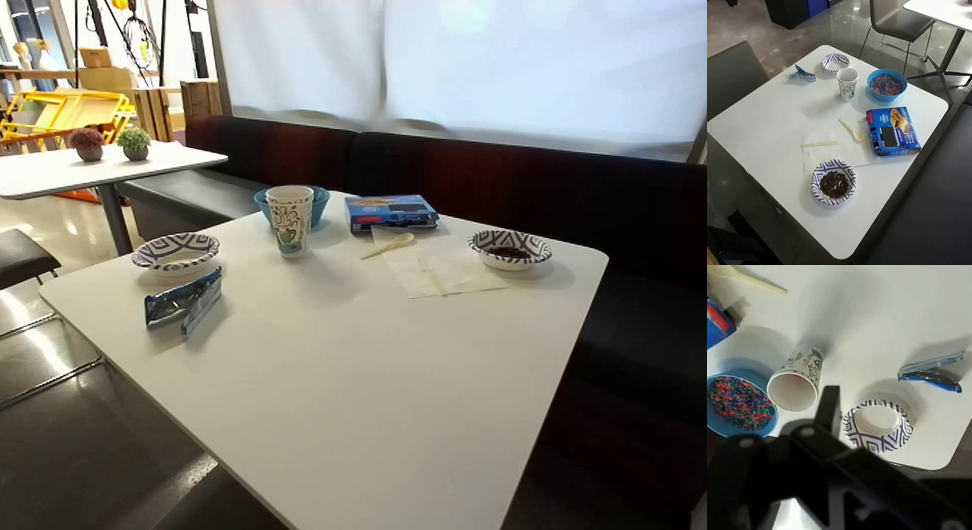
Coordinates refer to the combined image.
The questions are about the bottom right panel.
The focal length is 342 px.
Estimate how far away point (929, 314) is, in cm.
62.3
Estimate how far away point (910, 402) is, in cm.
73.7
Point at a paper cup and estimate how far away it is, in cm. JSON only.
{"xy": [805, 362], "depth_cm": 61.1}
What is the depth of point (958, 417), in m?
0.747
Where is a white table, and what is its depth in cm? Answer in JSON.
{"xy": [938, 287], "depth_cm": 59.3}
